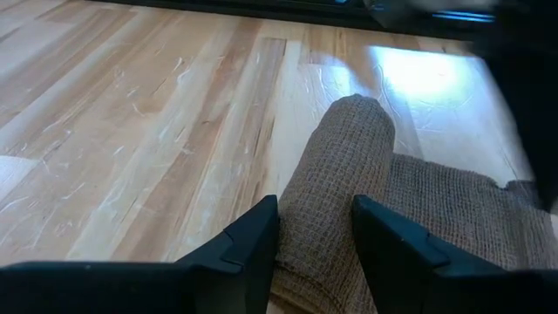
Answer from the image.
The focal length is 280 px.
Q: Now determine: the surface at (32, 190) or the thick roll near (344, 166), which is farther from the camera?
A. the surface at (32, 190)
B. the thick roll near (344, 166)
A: A
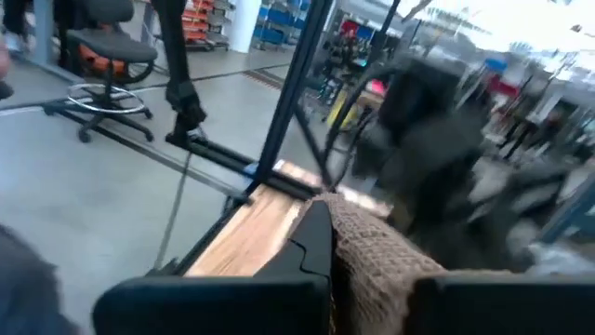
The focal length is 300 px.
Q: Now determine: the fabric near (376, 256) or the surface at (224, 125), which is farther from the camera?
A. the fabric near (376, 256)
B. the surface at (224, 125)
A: B
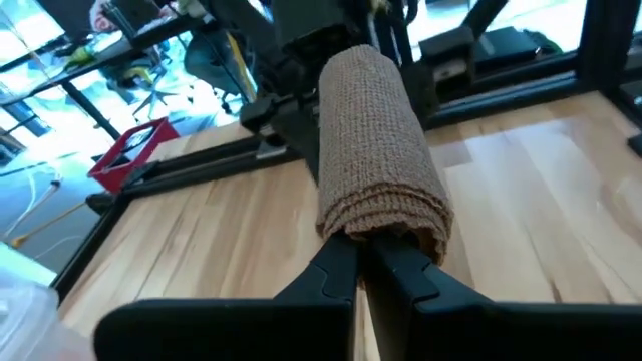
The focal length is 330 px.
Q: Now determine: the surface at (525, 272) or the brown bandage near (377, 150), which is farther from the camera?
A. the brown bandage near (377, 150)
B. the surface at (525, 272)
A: B
